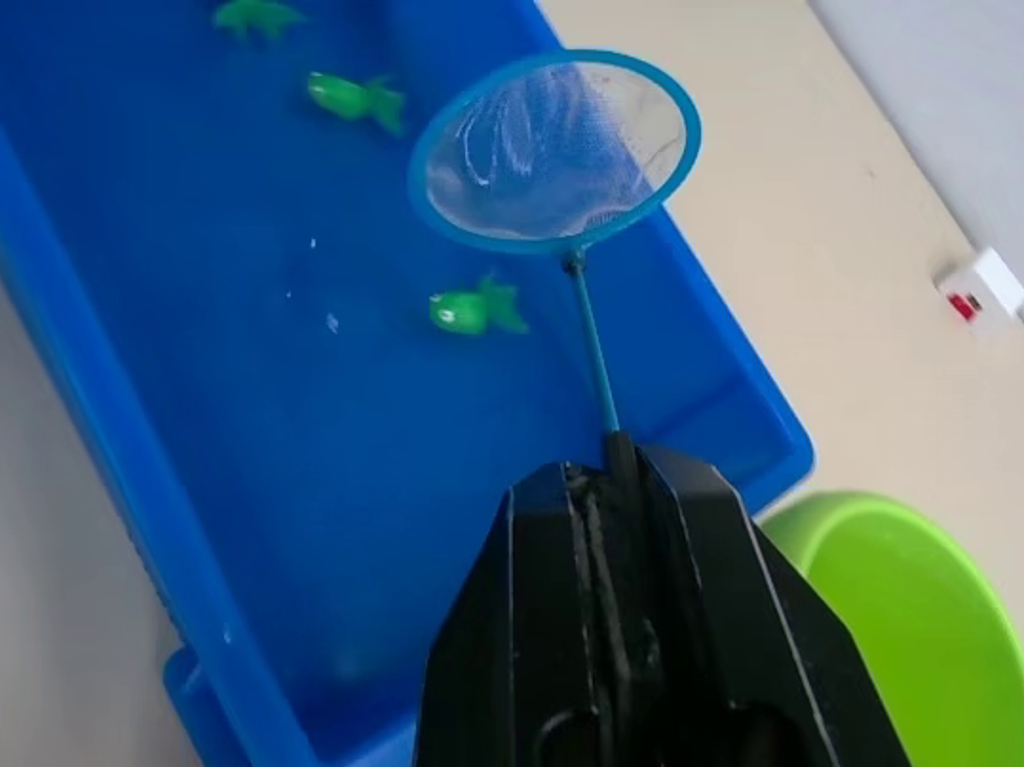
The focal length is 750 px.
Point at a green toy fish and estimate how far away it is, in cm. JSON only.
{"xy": [350, 99], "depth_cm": 27.8}
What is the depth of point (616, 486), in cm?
8.4
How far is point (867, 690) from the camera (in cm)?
6.0
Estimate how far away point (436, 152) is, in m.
0.20
